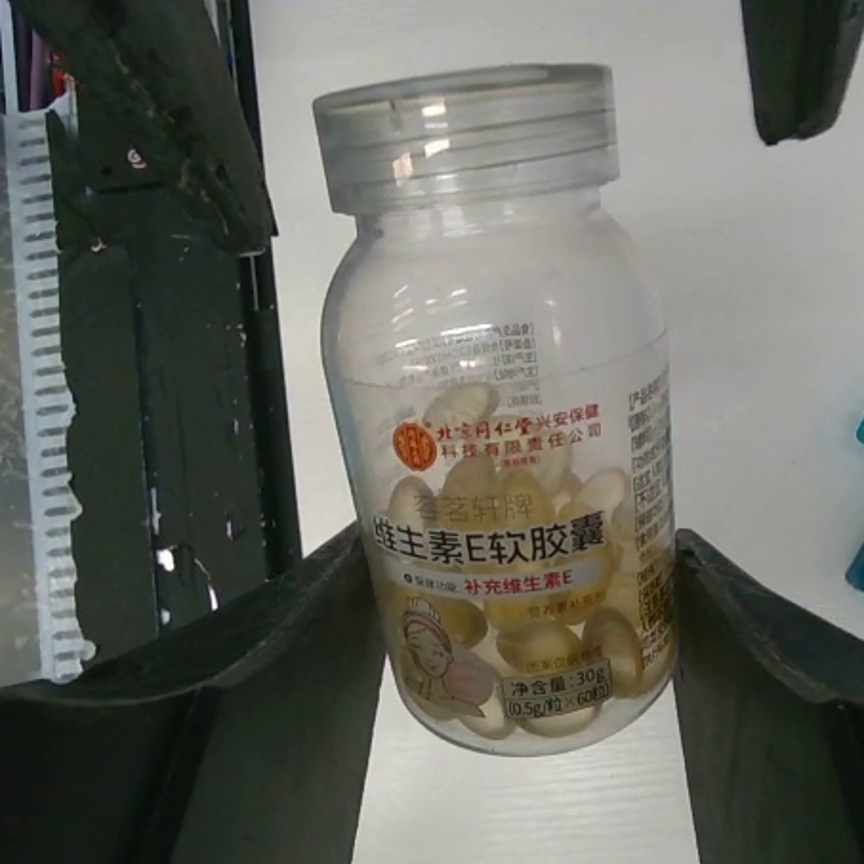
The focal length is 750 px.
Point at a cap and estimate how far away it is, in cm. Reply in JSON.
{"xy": [508, 130], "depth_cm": 8.8}
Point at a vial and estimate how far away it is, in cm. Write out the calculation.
Position in the image: (494, 330)
Endpoints: (449, 74), (562, 750)
Size in the image = sqrt((562 - 449)**2 + (750 - 74)**2) = 685 px
Physical size ~ 9.4 cm
Distance from the camera = focal length * physical size / size in the image = 750 * 9.4 / 685 = 10.3 cm
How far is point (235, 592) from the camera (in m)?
0.389
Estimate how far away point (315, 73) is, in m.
0.412
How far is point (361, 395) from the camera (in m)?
0.101
